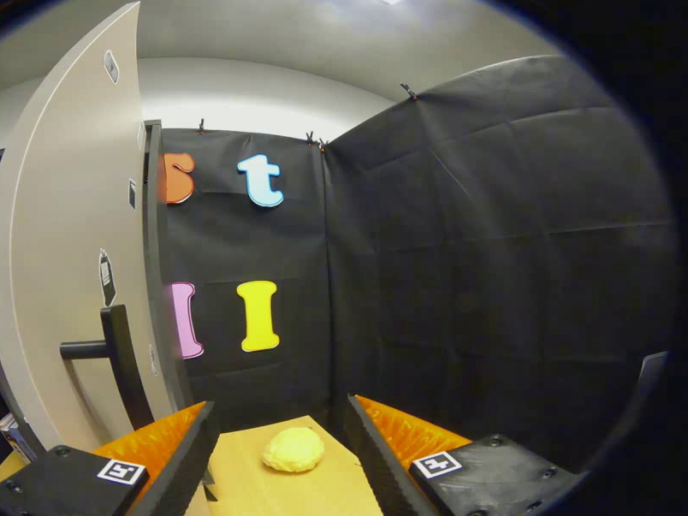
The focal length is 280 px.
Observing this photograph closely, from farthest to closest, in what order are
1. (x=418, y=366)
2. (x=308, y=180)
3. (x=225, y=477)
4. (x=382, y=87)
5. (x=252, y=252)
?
(x=382, y=87) > (x=308, y=180) > (x=252, y=252) > (x=418, y=366) > (x=225, y=477)

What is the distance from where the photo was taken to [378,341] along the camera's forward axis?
0.873 meters

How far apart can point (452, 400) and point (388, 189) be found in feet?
2.393

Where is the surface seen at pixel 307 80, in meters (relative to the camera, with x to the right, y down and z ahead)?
(-0.125, -1.235, 1.343)

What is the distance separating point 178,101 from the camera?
2.848 feet

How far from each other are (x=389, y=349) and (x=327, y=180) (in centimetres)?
78.0

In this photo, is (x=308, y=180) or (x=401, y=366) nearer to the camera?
(x=401, y=366)

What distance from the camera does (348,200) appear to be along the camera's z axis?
1007mm

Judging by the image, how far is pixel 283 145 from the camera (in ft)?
3.462

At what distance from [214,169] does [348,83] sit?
4.590 ft

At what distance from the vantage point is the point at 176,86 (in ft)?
2.892

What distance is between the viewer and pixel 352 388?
942mm

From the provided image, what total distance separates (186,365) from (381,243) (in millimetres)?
793

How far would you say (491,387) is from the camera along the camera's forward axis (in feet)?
1.770

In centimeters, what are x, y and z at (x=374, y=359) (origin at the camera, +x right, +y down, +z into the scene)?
(12.0, 38.9, 88.1)

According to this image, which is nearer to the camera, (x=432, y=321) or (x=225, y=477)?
(x=225, y=477)

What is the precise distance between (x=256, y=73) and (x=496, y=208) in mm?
1426

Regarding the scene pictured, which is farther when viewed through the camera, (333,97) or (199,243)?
(333,97)

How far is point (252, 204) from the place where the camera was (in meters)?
0.928

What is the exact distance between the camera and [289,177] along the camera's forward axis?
3.400ft

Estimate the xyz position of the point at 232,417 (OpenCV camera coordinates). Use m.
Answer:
(-0.372, 0.665, 0.779)

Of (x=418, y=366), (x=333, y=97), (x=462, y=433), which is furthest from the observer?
(x=333, y=97)

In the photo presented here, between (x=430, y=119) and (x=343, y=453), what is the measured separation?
3.426 ft
